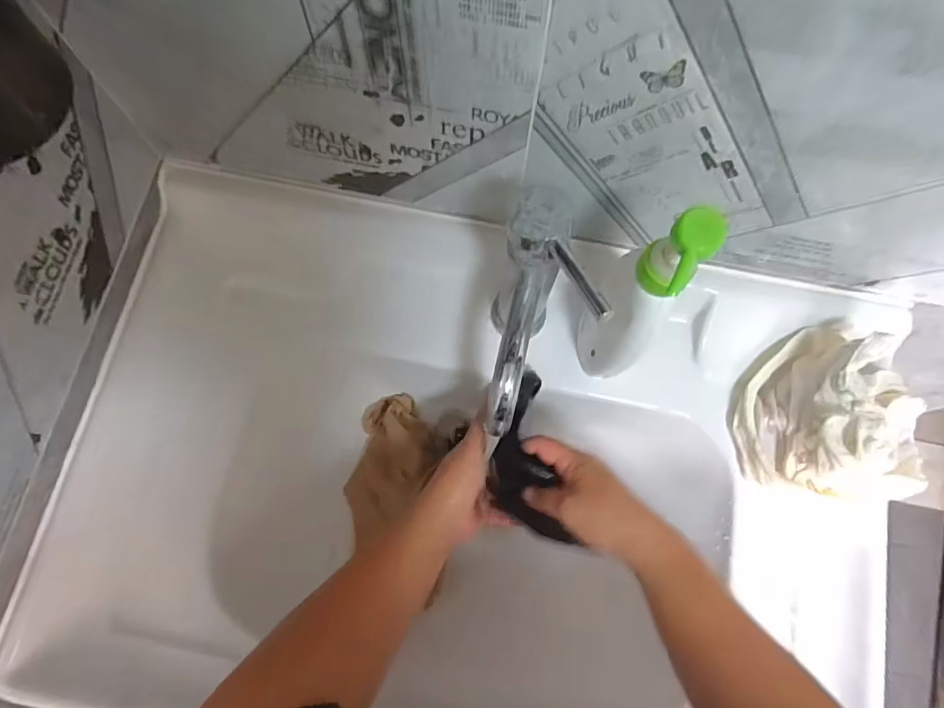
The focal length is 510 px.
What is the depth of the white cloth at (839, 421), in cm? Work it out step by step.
Opposite edges: (727, 409), (926, 407)
Physical size ≈ 17.4 cm
Size in pixels = √((926 − 727)² + (409 − 407)²) = 199 px
Depth = focal length × physical size ÷ size in pixels = 510 × 17.4 ÷ 199 = 44.6 cm
